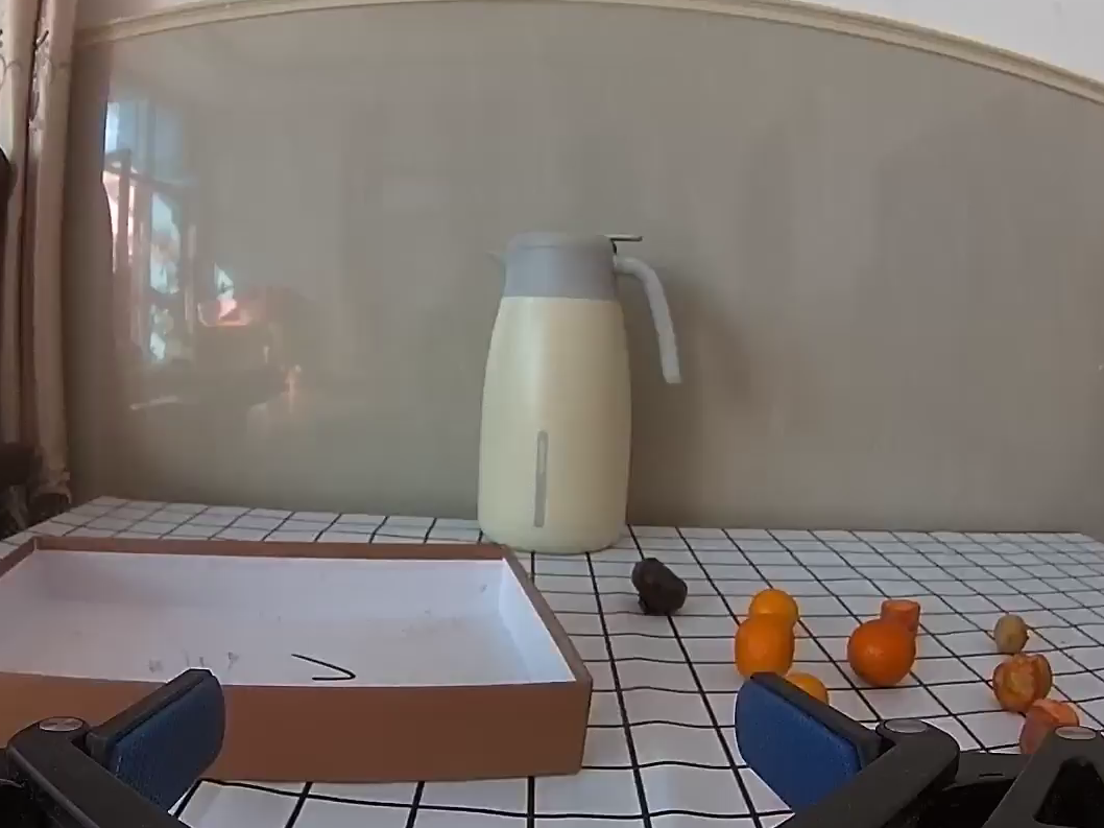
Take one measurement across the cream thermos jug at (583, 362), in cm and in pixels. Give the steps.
Physical size ≈ 26.8 cm
Edges: (563, 552), (597, 237)
Size in the image = √((597 - 563)² + (552 - 237)²) = 317 px
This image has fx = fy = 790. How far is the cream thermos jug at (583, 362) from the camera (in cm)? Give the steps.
Depth = focal length × physical size / size in the image = 790 × 26.8 / 317 = 66.8 cm
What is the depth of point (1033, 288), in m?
0.722
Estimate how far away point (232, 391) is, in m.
0.809
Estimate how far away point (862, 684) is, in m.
0.414
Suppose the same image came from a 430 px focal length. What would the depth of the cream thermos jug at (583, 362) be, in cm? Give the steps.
Depth = focal length × physical size / size in the image = 430 × 26.8 / 317 = 36.4 cm
